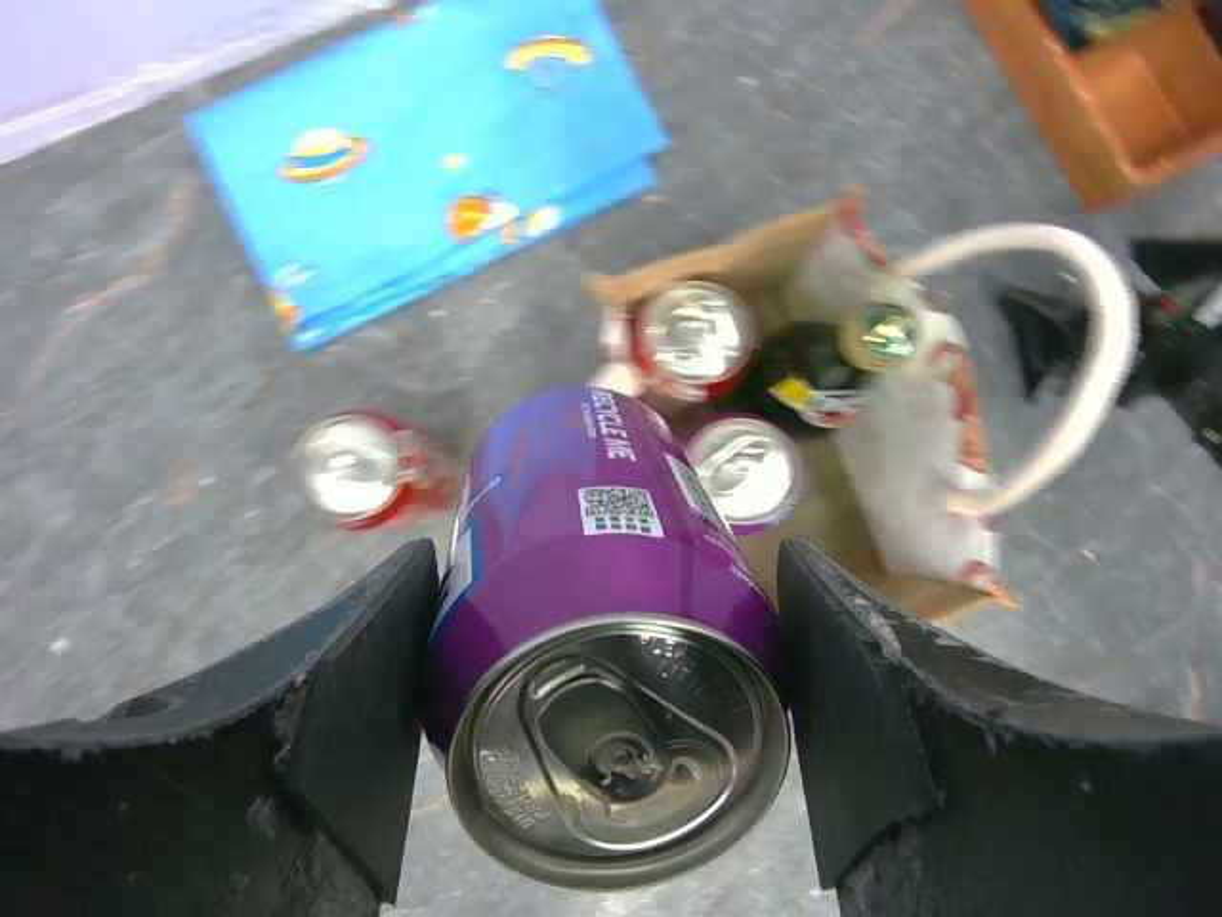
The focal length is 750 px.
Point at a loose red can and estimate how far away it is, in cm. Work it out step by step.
Position in the image: (354, 469)
Endpoints: (359, 410), (391, 522)
Apparent size = √((391 - 359)² + (522 - 410)²) = 116 px
Actual size ≈ 6.1 cm
Distance = focal length × actual size / apparent size = 750 × 6.1 / 116 = 39.4 cm
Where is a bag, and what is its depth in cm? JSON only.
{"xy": [736, 258], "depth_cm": 36.8}
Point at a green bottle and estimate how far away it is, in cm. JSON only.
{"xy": [837, 363], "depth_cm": 34.8}
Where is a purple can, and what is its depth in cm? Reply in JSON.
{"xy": [608, 650], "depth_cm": 10.8}
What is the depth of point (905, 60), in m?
0.52
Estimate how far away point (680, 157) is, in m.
0.51
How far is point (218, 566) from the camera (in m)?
0.49
